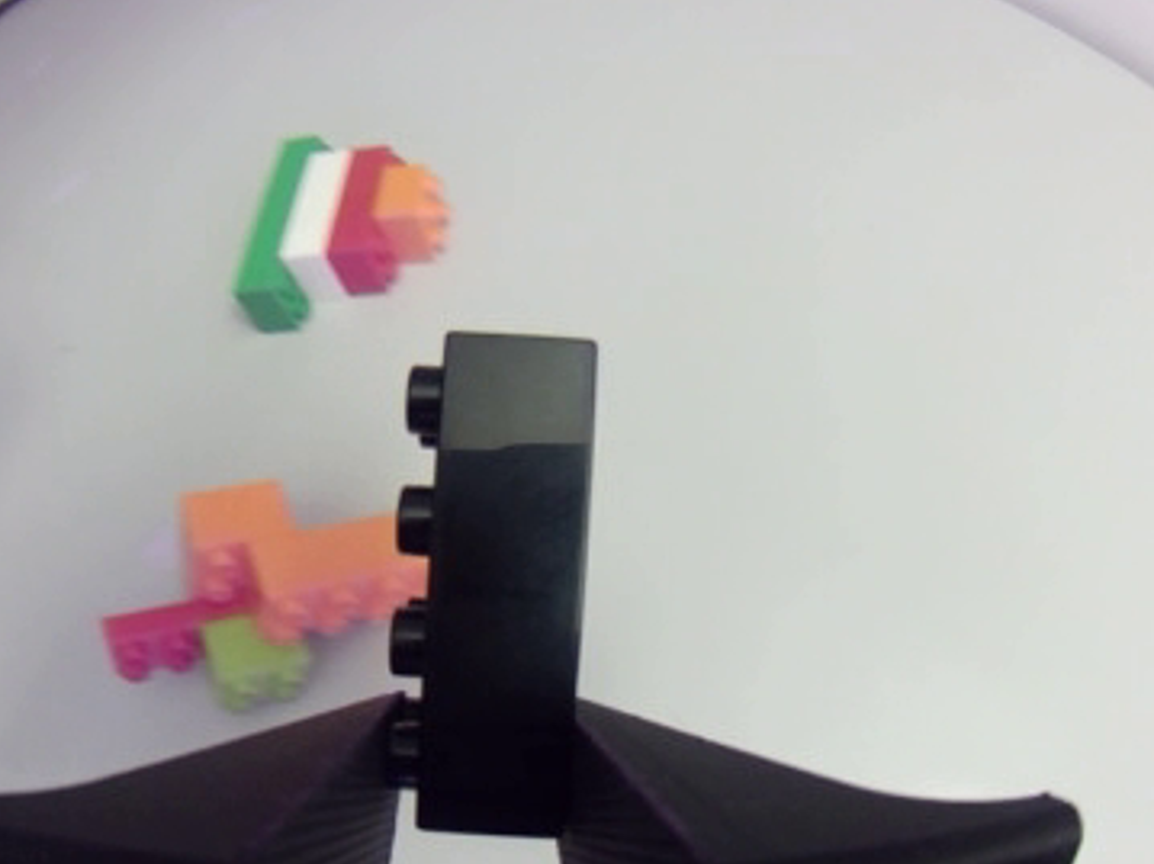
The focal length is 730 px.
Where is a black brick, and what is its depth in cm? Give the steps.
Pixel: (499, 573)
Edges: (428, 581), (582, 590)
Span in the image = √((582 − 428)² + (590 − 581)²) = 154 px
Physical span ≈ 2.2 cm
Distance from the camera = focal length × physical span ÷ span in the image = 730 × 2.2 ÷ 154 = 10.4 cm
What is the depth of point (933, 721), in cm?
20.1
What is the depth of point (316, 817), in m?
0.066
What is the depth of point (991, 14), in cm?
30.9
